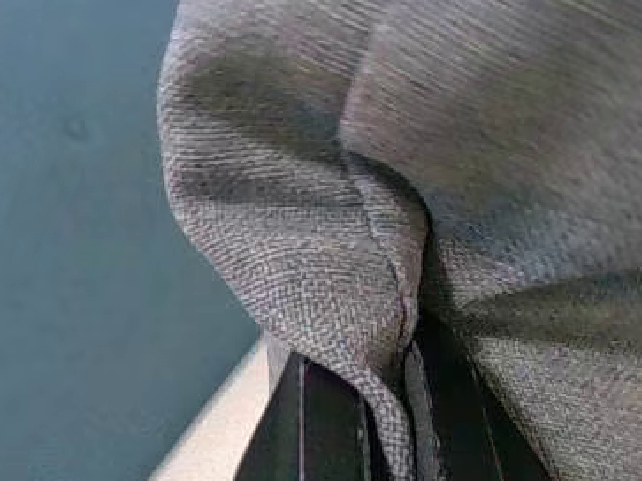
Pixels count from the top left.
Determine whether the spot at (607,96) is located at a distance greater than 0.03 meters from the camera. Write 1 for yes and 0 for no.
1
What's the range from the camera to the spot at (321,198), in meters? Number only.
0.092
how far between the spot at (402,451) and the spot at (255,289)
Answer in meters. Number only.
0.028
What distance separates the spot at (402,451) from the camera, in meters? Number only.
0.079
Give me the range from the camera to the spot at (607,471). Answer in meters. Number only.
0.089
